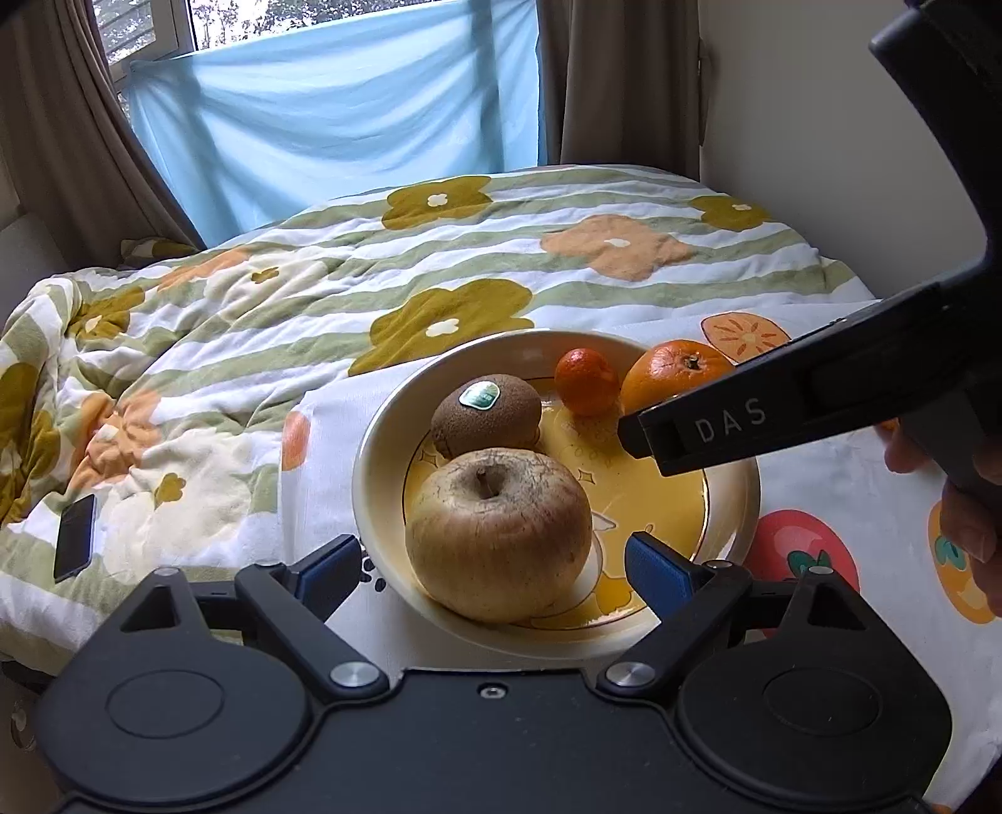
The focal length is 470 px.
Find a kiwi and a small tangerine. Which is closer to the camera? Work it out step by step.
Kiwi: at (486, 417), depth ≈ 22.5 cm
Small tangerine: at (586, 382), depth ≈ 24.9 cm
Depths: 22.5 < 24.9
Answer: kiwi
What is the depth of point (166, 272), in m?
0.88
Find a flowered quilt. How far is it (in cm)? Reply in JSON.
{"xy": [439, 270], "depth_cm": 77.9}
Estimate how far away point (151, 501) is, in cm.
49.0
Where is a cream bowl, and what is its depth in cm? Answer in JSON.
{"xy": [376, 439], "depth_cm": 23.3}
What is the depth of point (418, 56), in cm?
104.0
